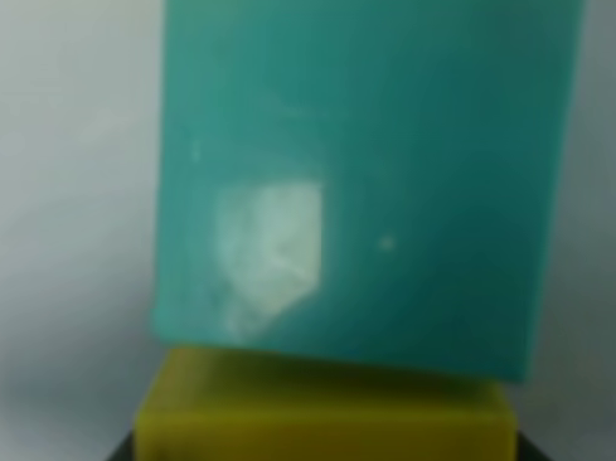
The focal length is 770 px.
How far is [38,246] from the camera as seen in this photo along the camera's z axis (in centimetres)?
13.6

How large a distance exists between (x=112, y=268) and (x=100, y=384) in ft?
0.072

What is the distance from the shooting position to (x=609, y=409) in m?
0.136

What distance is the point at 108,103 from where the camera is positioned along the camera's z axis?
13.0 cm

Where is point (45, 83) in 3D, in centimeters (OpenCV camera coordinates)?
(-4.5, -2.5, 13.1)

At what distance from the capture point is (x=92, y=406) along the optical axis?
0.460 feet

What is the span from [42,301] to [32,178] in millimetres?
22

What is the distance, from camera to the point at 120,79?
13.0 centimetres

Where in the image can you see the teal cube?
(363, 160)

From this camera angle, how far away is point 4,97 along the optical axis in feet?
0.434

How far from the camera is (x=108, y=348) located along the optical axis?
5.44 inches

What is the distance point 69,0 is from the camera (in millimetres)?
129

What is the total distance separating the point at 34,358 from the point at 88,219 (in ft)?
0.093

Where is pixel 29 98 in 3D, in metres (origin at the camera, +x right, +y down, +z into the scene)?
(-0.048, -0.023, 0.132)

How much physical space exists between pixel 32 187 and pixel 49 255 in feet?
0.041
